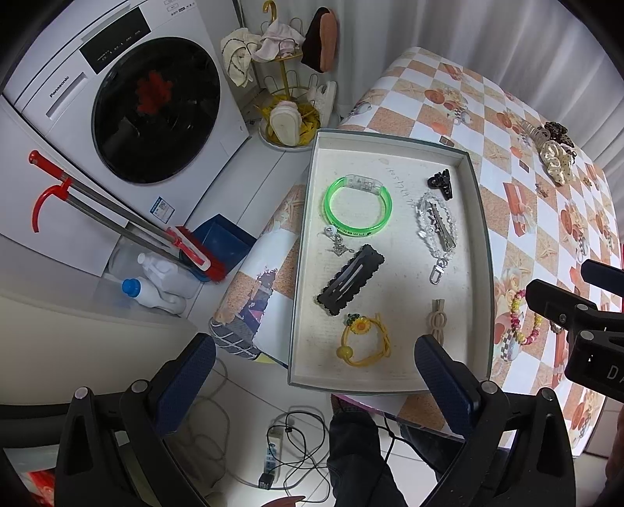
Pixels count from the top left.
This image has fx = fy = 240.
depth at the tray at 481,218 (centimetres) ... 23.2
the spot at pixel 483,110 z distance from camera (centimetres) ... 32.7
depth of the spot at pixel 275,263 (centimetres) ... 26.6
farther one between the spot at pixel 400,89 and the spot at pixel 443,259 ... spot at pixel 400,89
